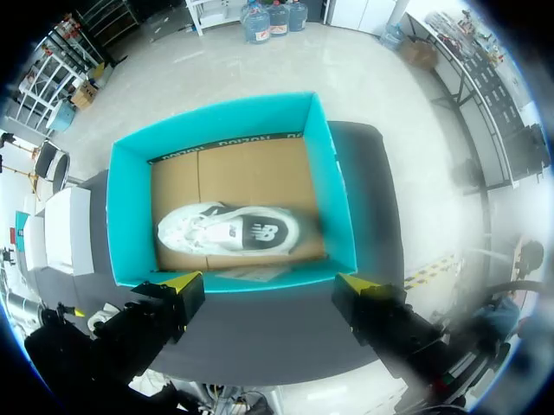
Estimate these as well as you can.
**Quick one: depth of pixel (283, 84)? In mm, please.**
roughly 428 mm

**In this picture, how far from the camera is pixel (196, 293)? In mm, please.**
roughly 92 mm

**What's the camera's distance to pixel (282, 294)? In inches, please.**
roughly 14.4 in

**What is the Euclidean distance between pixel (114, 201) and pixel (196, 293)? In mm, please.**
roughly 313 mm

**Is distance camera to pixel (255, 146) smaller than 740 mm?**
yes

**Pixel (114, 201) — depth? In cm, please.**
roughly 25.7 cm

